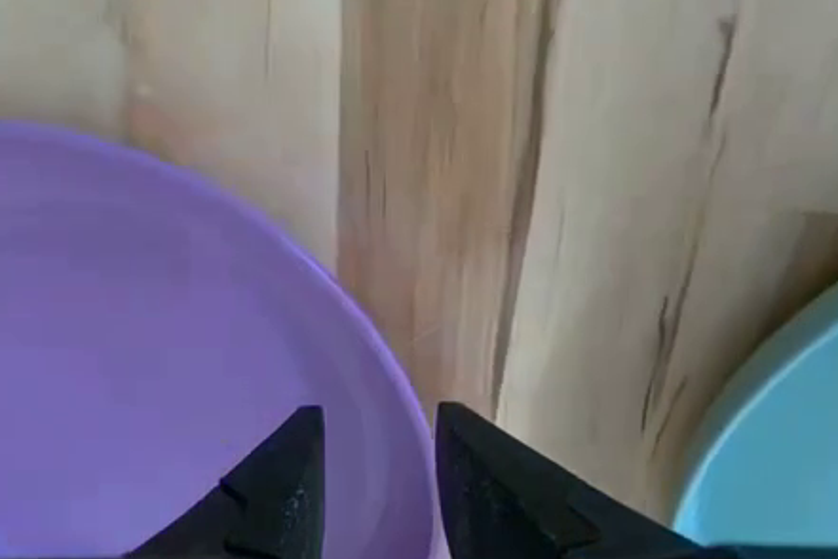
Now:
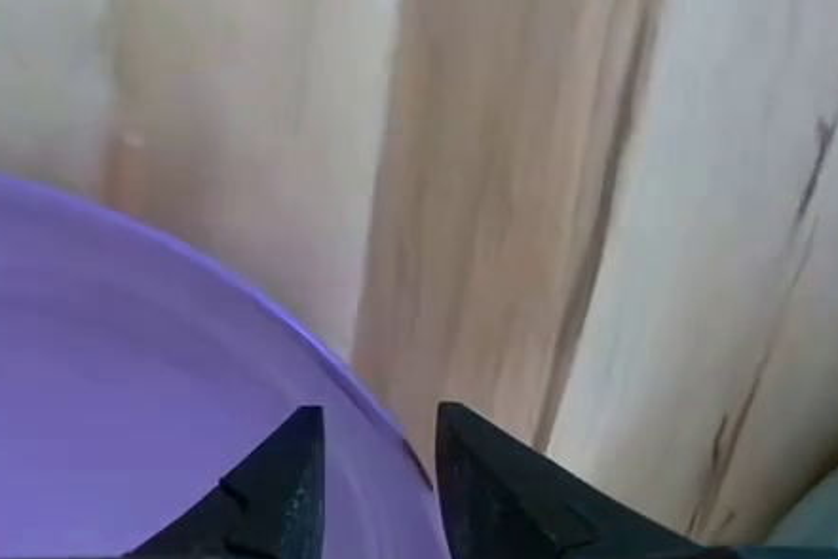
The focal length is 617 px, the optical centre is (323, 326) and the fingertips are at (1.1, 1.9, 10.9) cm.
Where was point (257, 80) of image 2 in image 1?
[235, 34]
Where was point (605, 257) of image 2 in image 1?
[542, 153]
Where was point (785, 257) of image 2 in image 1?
[704, 148]
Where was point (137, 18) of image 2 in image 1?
out of view
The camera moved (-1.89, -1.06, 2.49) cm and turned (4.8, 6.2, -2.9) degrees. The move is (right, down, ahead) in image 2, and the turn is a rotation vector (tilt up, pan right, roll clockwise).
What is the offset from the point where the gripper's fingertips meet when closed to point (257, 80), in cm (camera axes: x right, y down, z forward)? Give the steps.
In image 1: (235, 34)
Lens distortion: small
With the camera's turn undone = (235, 34) rotated by (-4.8, -6.2, 2.9) degrees = (183, 84)
Shift in x = 183 - 257 = -74 px
Pixels from centre = 183 - 323 = -140 px
Depth = (focal length * move right - pixels from centre * move ahead) / shift = (617 * (-1.89) - (-140) * 2.49) / (-74) = (-1166.13 - (-348.6)) / (-74) = -817.53 / (-74) = 11.0 cm
Right of the camera = (x - centre x) * depth / focal length = (257 - 323) * 11.0 / 617 = -1.2 cm
Down from the camera = (y - centre y) * depth / focal length = (80 - 326) * 11.0 / 617 = -4.4 cm
Offset = (right, down, depth) - fingertips = (-1.2, -4.4, 11.0) - (1.1, 1.9, 10.9) = (-2.3, -6.3, 0.1) cm
Would the fingertips close on that exact spot? no
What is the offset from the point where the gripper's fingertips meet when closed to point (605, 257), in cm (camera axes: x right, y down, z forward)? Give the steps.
In image 1: (542, 153)
Lens distortion: small
With the camera's turn undone = (542, 153) rotated by (-4.8, -6.2, 2.9) degrees = (473, 221)
Shift in x = 473 - 605 = -132 px
Pixels from centre = 473 - 323 = 150 px
Depth = (focal length * move right - pixels from centre * move ahead) / shift = (617 * (-1.89) - 150 * 2.49) / (-132) = (-1166.13 - 373.5) / (-132) = -1539.63 / (-132) = 11.7 cm
Right of the camera = (x - centre x) * depth / focal length = (605 - 323) * 11.7 / 617 = 5.3 cm
Down from the camera = (y - centre y) * depth / focal length = (257 - 326) * 11.7 / 617 = -1.3 cm
Offset = (right, down, depth) - fingertips = (5.3, -1.3, 11.7) - (1.1, 1.9, 10.9) = (4.2, -3.2, 0.8) cm
Would the fingertips close on that exact spot? no
